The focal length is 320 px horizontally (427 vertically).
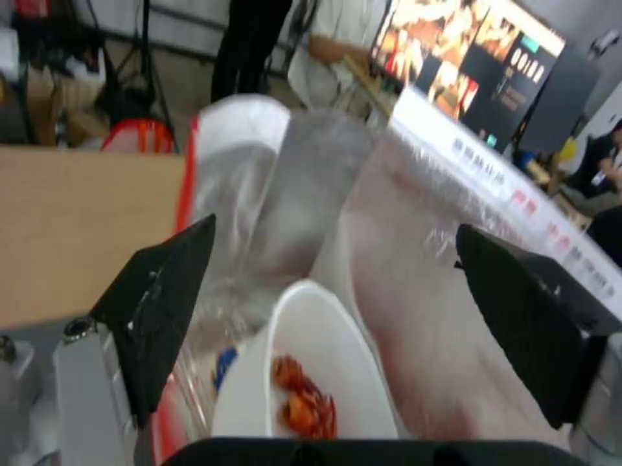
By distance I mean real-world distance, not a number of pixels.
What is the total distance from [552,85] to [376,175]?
141.9 cm

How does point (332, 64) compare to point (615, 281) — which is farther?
point (332, 64)

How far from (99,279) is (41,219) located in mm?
115

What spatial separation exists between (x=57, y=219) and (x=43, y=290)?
0.10 m

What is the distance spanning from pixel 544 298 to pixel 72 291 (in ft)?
1.61

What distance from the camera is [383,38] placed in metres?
1.23

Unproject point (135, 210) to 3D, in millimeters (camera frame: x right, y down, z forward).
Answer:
(-288, -27, 517)

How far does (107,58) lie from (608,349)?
235.5cm

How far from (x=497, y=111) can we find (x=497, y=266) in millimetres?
1277

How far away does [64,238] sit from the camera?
43.8cm

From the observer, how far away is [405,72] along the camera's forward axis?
4.049 ft

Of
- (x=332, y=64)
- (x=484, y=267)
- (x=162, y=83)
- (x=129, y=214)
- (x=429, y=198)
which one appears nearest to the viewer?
(x=484, y=267)

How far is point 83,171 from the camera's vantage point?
51.9 cm

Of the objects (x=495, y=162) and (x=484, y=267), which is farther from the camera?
(x=495, y=162)

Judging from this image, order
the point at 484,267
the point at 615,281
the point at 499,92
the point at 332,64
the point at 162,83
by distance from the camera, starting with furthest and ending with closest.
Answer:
the point at 162,83
the point at 332,64
the point at 499,92
the point at 615,281
the point at 484,267

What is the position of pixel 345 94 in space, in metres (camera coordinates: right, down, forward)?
(0.188, -0.554, 1.686)

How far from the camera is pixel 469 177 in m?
0.27

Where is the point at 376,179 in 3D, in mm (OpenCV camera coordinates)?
(64, -39, 310)

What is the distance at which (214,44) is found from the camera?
263.4 cm

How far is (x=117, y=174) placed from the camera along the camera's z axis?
0.55 meters

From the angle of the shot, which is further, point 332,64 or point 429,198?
point 332,64

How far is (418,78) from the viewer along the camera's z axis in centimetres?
122.3

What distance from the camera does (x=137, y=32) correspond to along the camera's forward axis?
234.4 cm
